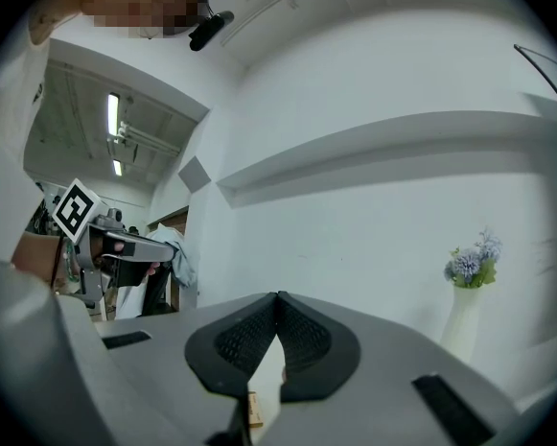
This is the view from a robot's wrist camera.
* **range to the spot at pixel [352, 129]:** 17 in
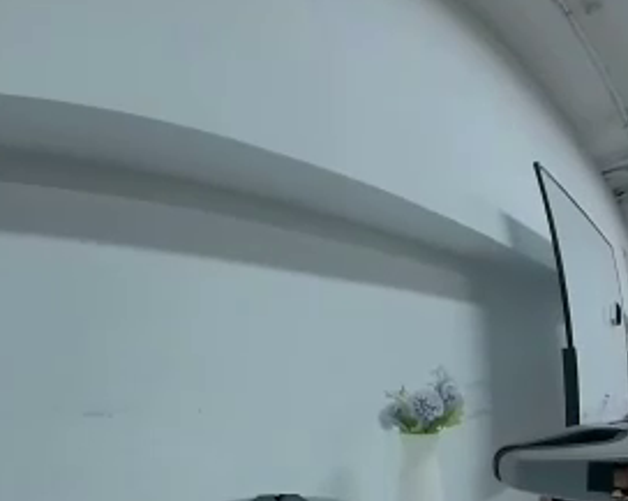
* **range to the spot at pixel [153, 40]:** 22 in
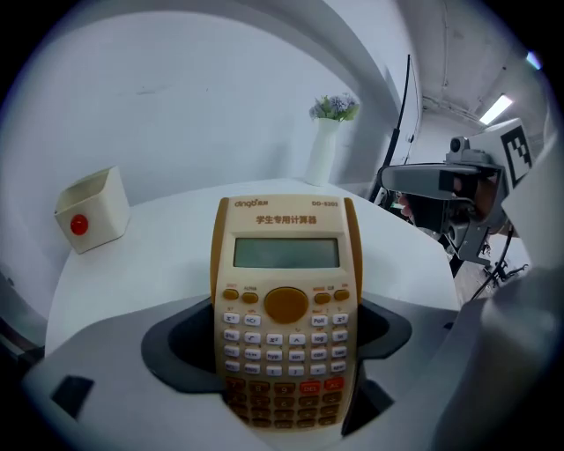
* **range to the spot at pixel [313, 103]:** 20 in
